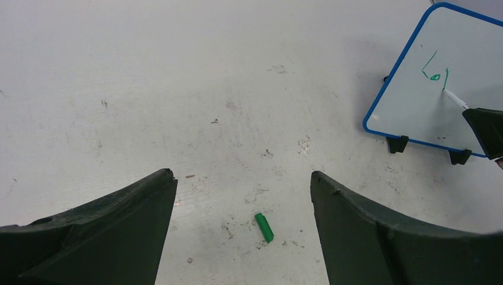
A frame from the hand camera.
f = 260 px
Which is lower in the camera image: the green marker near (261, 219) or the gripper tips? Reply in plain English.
In the camera image, the green marker near (261, 219) appears lower than the gripper tips.

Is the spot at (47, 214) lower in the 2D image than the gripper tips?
Yes.

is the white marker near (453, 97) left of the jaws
no

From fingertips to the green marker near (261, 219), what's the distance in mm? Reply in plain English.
The separation between the fingertips and the green marker near (261, 219) measures 233 mm.

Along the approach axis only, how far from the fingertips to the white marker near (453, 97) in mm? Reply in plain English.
Counting only the direction the gripper points, the white marker near (453, 97) is ahead of the jaw tips by 246 mm.

